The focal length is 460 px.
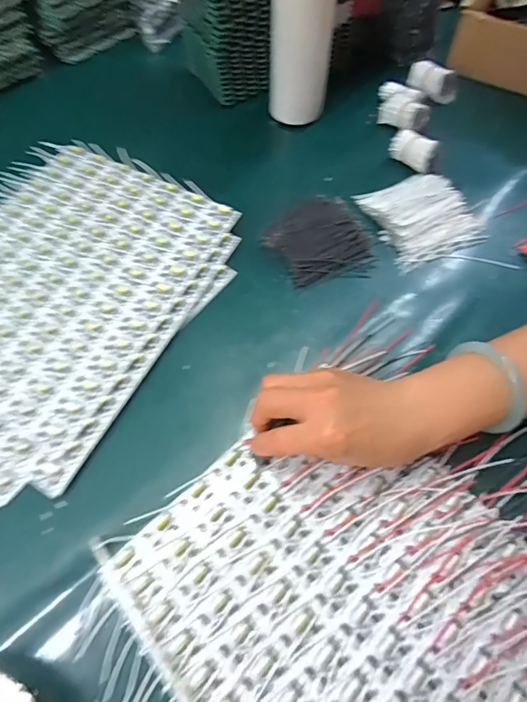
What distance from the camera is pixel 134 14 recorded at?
2.016 ft

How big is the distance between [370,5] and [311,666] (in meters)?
0.644

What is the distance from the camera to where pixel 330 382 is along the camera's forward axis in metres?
0.342

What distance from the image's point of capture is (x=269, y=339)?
1.445ft

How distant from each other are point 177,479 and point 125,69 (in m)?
0.625

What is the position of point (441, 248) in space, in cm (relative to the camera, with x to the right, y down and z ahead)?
(17.9, -10.9, 47.7)

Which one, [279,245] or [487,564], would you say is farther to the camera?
[279,245]

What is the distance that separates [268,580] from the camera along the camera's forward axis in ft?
1.186

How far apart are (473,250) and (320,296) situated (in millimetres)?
163

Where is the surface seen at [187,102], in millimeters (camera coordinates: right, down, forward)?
(-119, -392, 665)

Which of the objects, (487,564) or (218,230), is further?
(218,230)

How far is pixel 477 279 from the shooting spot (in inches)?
18.34

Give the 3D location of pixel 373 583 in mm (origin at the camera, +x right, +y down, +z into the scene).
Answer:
(74, 158, 361)

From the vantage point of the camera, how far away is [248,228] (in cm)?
49.4

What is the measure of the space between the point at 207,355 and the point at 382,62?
1.562ft

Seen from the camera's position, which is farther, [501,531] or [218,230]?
[218,230]

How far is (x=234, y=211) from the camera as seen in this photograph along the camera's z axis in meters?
0.481

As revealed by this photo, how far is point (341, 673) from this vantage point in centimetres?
34.2

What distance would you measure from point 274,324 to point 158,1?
1.786 ft

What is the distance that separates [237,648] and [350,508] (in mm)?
122

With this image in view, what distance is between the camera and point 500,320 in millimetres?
447
